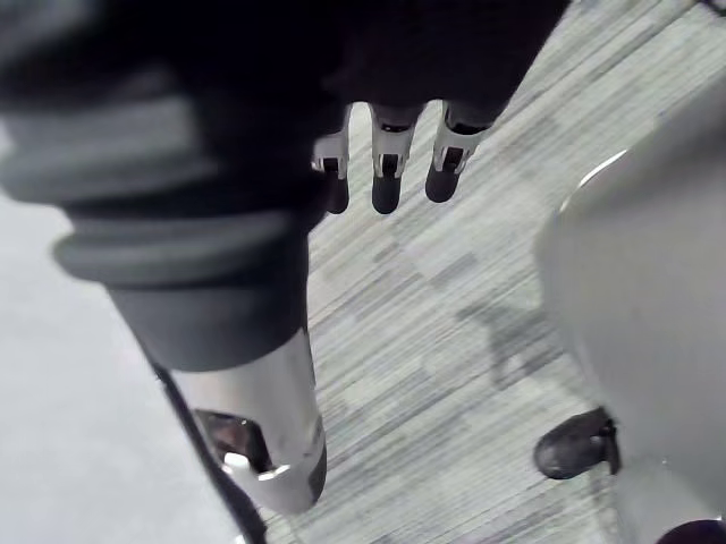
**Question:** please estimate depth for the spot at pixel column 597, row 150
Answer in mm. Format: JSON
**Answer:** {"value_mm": 542}

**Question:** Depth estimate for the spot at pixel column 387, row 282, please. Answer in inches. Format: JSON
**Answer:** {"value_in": 24.5}

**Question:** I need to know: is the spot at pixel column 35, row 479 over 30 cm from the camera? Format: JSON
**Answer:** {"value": true}

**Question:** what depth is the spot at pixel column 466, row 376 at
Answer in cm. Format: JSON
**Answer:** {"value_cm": 55.9}

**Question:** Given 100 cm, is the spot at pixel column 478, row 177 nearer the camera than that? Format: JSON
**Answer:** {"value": true}

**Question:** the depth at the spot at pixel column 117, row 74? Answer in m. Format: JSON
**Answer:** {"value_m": 0.038}

